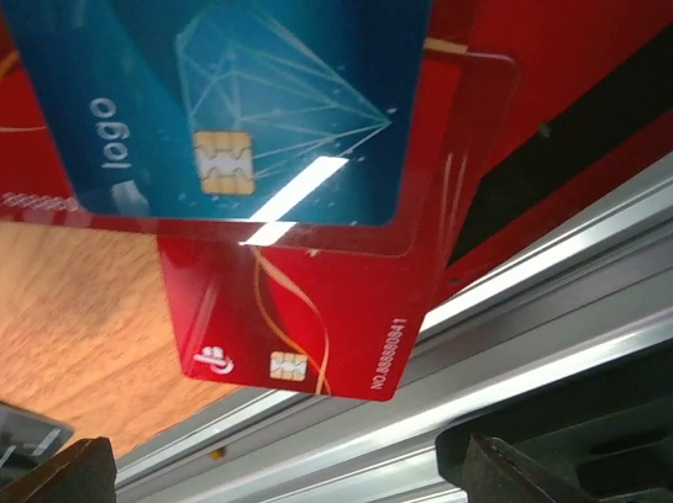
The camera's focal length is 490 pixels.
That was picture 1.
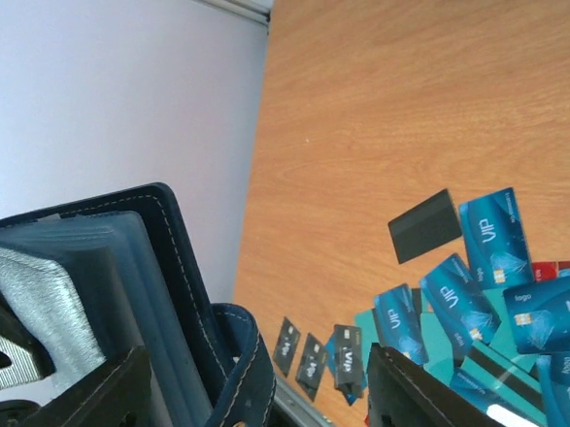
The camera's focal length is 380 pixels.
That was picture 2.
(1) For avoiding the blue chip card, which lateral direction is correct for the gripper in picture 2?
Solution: Left
